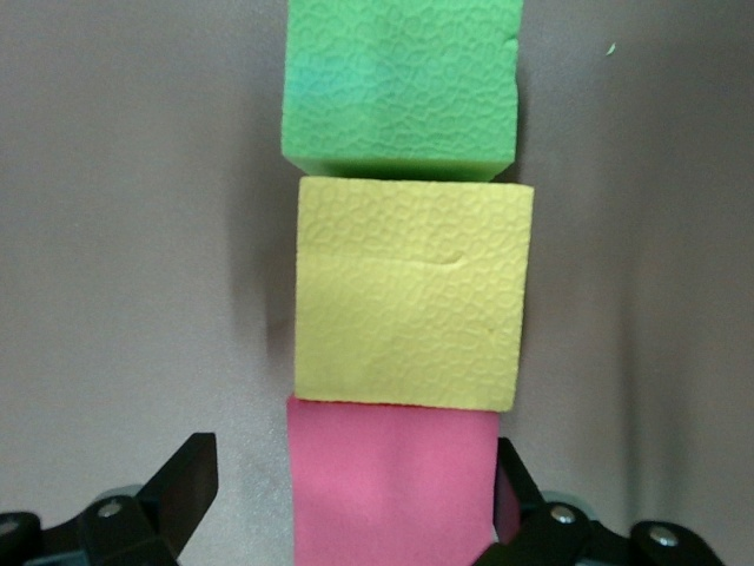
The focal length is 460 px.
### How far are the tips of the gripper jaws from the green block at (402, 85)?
0.125 m

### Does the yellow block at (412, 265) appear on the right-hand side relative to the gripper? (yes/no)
yes

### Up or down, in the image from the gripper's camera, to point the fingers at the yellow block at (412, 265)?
up

